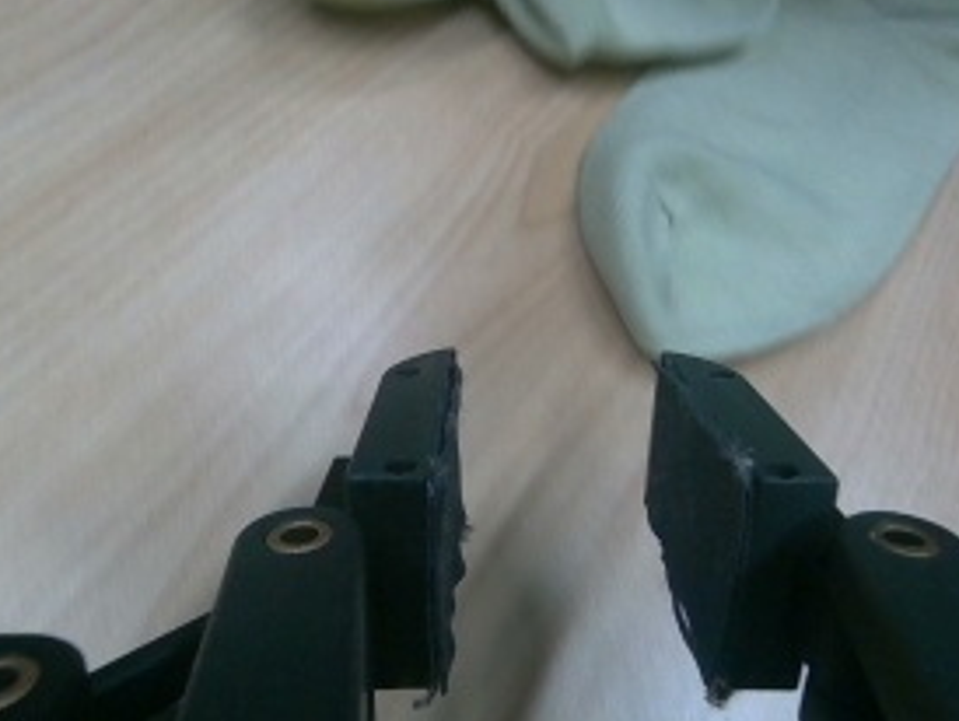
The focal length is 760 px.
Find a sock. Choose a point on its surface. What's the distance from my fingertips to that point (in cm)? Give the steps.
Where the fingertips would meet: at (551, 443), depth ≈ 11.4 cm
Sock: at (771, 155), depth ≈ 19.0 cm
Ahead = object depth - fingertip depth = 19.0 - 11.4 = 7.6 cm
Right of the fingertips ≈ 6.2 cm
Down from the fingertips ≈ -6.7 cm
Straight-line distance = √(ahead² + right² + down²) = √(7.6² + 6.2² + (-6.7)²) = 11.9 cm
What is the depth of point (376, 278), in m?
0.153
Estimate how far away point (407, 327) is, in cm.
14.8
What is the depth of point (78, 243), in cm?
14.7
